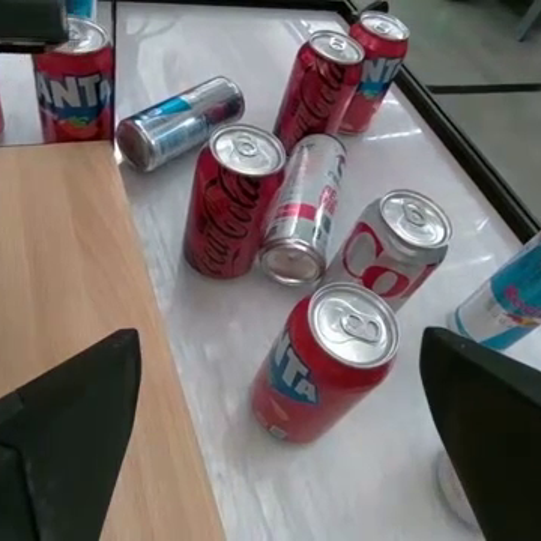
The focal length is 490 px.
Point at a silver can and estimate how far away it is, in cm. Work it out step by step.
Pixel: (170, 128)
Endpoints: (170, 98), (193, 147)
Size in the image = sqrt((193 - 170)^2 + (147 - 98)^2) = 54 px
Actual size: about 5.0 cm
Distance = focal length * actual size / size in the image = 490 * 5.0 / 54 = 45.4 cm
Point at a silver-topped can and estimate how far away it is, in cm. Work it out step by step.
Pixel: (394, 248)
Endpoints: (355, 226), (430, 274)
Size in the image = sqrt((430 - 355)^2 + (274 - 226)^2) = 89 px
Actual size: about 6.0 cm
Distance = focal length * actual size / size in the image = 490 * 6.0 / 89 = 33.0 cm
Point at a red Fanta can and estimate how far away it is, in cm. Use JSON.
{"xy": [380, 32], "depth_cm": 49.2}
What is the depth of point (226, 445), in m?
0.34
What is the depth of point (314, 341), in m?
0.27
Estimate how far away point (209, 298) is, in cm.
40.7
